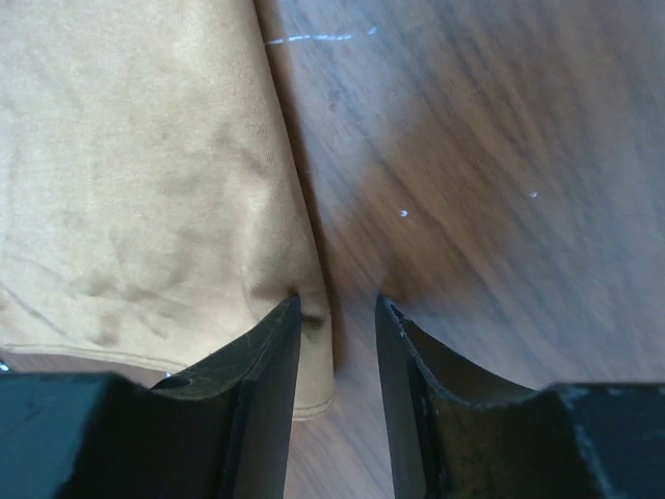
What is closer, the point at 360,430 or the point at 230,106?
the point at 230,106

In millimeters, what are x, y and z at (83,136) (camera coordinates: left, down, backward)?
(100, -46, -157)

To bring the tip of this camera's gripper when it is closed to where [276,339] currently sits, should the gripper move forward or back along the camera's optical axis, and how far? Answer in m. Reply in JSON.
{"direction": "back", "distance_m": 0.048}

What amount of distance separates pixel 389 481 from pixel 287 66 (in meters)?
0.200

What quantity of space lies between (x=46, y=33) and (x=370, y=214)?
12.7cm

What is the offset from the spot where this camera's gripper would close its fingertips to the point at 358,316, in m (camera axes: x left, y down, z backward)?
(-0.008, 0.005, -0.009)

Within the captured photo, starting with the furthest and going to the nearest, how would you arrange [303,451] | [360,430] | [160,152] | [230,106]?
[303,451] > [360,430] > [160,152] > [230,106]

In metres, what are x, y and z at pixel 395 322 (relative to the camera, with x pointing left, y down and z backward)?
(-0.015, 0.018, -0.113)

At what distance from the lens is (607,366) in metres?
0.134

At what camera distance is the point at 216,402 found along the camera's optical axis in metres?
0.049

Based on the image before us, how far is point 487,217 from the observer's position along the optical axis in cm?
12.2

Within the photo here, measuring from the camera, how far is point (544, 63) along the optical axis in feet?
0.319

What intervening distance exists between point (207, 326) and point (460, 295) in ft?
0.384

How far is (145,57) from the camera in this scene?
0.430 ft

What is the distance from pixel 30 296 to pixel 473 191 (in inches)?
9.88

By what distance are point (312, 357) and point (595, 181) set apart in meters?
0.115

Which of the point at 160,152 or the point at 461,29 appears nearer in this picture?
the point at 461,29

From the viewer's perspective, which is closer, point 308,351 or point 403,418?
point 403,418

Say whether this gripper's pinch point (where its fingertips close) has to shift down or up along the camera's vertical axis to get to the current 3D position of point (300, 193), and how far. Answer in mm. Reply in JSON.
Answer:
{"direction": "up", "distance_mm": 39}

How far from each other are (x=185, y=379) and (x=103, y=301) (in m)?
0.166

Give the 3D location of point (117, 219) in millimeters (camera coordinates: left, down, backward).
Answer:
(96, -16, -174)

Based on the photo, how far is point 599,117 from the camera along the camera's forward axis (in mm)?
99

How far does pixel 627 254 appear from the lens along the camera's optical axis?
0.114 m

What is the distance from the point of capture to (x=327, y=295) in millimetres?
159

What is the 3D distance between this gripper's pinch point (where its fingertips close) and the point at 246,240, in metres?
0.041

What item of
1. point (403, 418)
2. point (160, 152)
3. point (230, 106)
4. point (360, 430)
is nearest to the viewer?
point (403, 418)

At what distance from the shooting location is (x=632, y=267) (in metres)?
0.115
